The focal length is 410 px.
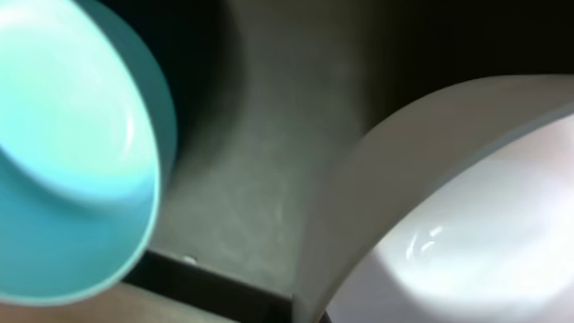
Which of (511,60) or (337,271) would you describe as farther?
(511,60)

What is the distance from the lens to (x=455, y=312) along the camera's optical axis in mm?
141

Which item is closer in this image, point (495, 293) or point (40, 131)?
point (495, 293)

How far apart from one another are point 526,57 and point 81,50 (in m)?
0.159

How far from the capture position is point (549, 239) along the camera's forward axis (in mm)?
130

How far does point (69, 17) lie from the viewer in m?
0.150

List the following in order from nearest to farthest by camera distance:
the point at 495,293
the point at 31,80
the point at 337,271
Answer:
the point at 337,271
the point at 495,293
the point at 31,80

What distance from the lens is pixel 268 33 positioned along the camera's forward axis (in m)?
0.150

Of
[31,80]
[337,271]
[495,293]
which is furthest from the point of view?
[31,80]

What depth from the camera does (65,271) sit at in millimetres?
158

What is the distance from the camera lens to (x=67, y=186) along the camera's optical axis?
178 millimetres

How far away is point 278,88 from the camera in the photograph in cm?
15.6

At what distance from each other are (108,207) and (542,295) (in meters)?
0.168

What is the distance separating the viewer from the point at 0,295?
0.151m

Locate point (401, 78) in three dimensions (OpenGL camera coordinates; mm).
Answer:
(42, 30, -150)

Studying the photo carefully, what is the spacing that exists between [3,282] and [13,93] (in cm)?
7.4

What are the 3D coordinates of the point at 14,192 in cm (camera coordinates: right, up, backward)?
(-11.5, -1.3, -17.3)

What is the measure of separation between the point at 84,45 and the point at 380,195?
0.126 meters

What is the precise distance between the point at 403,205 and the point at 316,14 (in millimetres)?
96

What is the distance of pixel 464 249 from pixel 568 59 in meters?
0.075

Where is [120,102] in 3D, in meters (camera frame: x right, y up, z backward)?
(-0.064, 0.023, -0.160)

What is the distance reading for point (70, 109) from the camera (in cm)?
16.4
